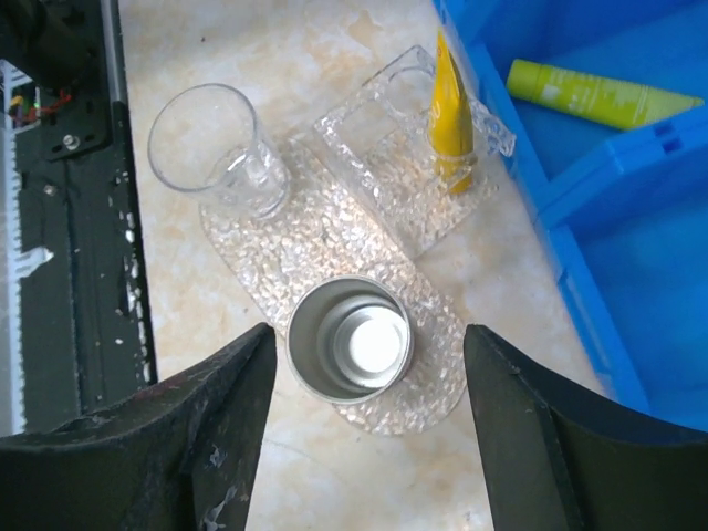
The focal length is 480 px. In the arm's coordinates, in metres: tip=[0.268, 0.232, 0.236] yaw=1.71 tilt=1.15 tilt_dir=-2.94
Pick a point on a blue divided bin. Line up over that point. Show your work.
Blue divided bin: at (693, 209)
Spot straight below the gripper: (420, 374)
Offset right in the picture ~ 0.205 m
Offset up in the picture ~ 0.117 m
Picture right, in the arm's axes = (cos(yaw), sin(yaw)) = (cos(1.71), sin(1.71)) = (-0.139, 0.990)
Picture up, in the arm's axes = (-sin(yaw), cos(yaw)) = (-0.990, -0.139)
Move = offset right * picture right + offset up * picture up = 0.205 * (-0.139, 0.990) + 0.117 * (-0.990, -0.139) = (-0.144, 0.187) m
Goal = tip + move = (0.268, 0.232) + (-0.144, 0.187) = (0.124, 0.419) m
Distance to move = sqrt((-0.144)**2 + 0.187**2) = 0.236 m
Already lined up (within 0.02 m)? 0.236 >= 0.02, so no
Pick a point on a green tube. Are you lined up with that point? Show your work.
Green tube: at (621, 104)
Spot straight below the gripper: (420, 374)
Offset right in the picture ~ 0.159 m
Offset up in the picture ~ 0.197 m
Picture right, in the arm's axes = (cos(yaw), sin(yaw)) = (cos(1.71), sin(1.71)) = (-0.139, 0.990)
Picture up, in the arm's axes = (-sin(yaw), cos(yaw)) = (-0.990, -0.139)
Move = offset right * picture right + offset up * picture up = 0.159 * (-0.139, 0.990) + 0.197 * (-0.990, -0.139) = (-0.217, 0.130) m
Goal = tip + move = (0.268, 0.232) + (-0.217, 0.130) = (0.051, 0.362) m
Distance to move = sqrt((-0.217)**2 + 0.130**2) = 0.253 m
Lined up (within 0.02 m)? 0.253 >= 0.02, so no
